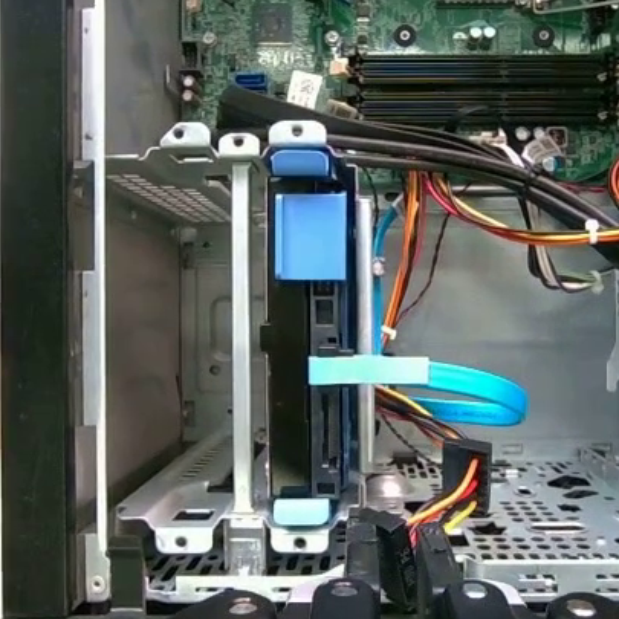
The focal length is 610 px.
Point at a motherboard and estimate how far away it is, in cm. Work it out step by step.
Position in the image: (381, 28)
Opposite edges: (183, 1), (618, 68)
Size in pixels = sqrt((618 - 183)^2 + (68 - 1)^2) = 440 px
Physical size: about 23.2 cm
Distance from the camera = focal length * physical size / size in pixels = 610 * 23.2 / 440 = 32.2 cm
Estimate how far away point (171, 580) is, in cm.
17.6
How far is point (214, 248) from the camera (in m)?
0.337
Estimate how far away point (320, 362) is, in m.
0.173
